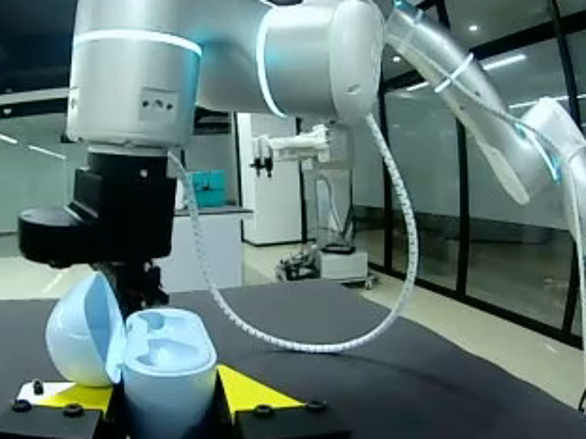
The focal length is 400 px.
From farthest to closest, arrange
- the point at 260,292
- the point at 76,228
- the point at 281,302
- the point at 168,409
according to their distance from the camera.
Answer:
the point at 260,292, the point at 281,302, the point at 76,228, the point at 168,409

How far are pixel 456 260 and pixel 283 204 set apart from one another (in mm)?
2172

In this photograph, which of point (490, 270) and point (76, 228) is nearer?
point (76, 228)

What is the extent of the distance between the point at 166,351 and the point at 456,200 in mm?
3208

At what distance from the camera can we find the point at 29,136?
3966mm

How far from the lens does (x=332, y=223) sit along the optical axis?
3590 mm

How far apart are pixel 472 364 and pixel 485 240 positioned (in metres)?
2.72

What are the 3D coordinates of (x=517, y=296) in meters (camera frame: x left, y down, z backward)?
(-1.635, 0.517, -2.466)

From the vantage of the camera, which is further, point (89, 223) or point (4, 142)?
point (4, 142)

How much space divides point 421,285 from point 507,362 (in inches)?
61.16

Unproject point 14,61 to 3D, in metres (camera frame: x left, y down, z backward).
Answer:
(2.816, -1.735, -3.176)

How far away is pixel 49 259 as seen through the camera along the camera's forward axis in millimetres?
228

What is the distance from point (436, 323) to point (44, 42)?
4121 mm

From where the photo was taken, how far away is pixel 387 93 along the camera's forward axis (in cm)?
365.7

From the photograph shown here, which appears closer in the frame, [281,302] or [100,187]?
[100,187]

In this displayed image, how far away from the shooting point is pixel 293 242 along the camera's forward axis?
4.62 m

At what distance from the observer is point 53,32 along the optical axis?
2.88 metres

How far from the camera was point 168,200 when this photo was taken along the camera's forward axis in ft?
0.92

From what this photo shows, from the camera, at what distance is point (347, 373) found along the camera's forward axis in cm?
40.9

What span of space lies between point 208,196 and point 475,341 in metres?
2.34

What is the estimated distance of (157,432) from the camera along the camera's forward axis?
93 mm

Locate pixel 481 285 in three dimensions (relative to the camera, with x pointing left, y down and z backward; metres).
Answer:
(-1.474, 0.479, -2.775)

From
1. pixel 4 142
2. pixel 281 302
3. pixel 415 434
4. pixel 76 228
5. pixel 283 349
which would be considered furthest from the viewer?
pixel 4 142
